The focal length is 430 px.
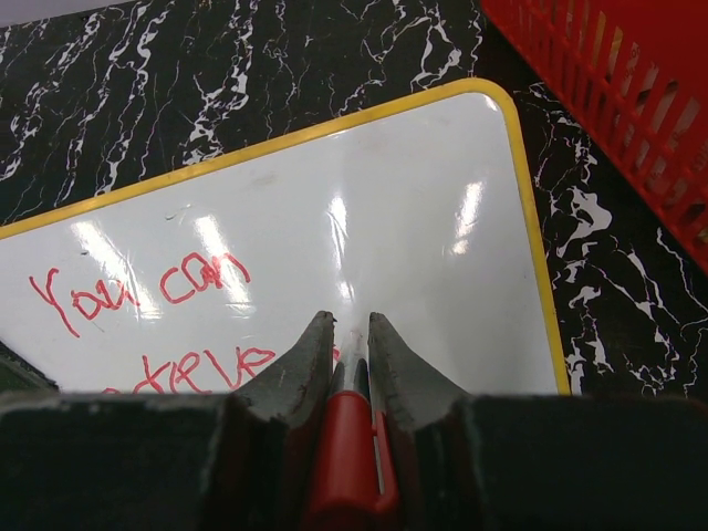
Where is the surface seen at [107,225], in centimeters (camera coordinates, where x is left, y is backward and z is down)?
(12.6, -21.6, -2.3)

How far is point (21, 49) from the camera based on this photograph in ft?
1.954

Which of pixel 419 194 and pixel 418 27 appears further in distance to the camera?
pixel 418 27

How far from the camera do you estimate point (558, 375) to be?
0.218 m

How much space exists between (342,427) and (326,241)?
0.443 feet

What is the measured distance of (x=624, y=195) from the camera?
0.305 meters

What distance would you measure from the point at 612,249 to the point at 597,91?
105 mm

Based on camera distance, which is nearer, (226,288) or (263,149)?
(263,149)

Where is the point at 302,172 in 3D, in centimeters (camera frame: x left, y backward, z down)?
(2.6, -20.1, -4.5)

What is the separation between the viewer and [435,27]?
416mm

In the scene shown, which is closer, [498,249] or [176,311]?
[498,249]

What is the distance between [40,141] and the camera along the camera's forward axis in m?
0.503

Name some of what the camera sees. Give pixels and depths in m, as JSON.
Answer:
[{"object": "red marker", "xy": [352, 444], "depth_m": 0.076}, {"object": "words", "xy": [131, 293], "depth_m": 0.226}, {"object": "board", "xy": [420, 254], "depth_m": 0.208}]

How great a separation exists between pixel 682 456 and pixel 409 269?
179 mm

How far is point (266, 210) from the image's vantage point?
0.207m

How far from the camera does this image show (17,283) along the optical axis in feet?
0.756

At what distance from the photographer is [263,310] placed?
222 mm

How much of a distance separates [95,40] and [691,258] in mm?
688
